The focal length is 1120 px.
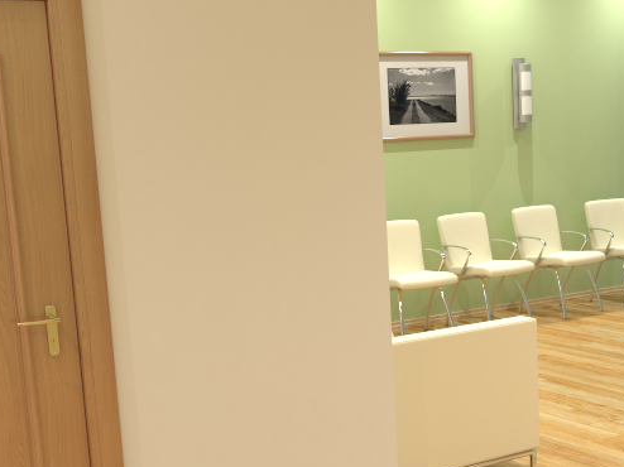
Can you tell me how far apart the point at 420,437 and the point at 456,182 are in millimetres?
4768

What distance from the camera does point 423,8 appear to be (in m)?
8.95

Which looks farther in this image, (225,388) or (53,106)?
(225,388)

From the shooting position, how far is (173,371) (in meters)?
3.65

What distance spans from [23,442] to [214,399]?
2.03ft

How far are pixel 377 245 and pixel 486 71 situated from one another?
560cm

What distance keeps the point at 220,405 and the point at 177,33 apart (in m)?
1.20

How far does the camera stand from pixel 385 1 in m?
8.77

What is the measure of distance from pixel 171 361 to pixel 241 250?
0.43 metres

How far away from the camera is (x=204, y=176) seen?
144 inches

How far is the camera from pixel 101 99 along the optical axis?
11.5ft

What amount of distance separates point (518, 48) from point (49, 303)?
22.0 feet

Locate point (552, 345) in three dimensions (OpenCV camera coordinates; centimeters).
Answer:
(173, 80, 793)

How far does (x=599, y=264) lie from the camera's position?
9530 mm

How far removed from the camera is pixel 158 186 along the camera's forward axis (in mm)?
3597

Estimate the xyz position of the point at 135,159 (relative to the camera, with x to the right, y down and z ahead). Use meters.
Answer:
(-0.54, -0.22, 3.56)

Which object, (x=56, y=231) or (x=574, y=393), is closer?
(x=56, y=231)

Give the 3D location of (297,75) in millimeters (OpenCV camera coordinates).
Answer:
(-44, -525, 3812)

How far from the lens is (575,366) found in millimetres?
7198

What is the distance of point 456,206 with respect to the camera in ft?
30.2

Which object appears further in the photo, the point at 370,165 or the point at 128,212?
the point at 370,165

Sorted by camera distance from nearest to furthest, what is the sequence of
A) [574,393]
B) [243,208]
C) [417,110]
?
[243,208] → [574,393] → [417,110]

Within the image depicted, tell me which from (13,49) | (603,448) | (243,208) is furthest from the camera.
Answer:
(603,448)
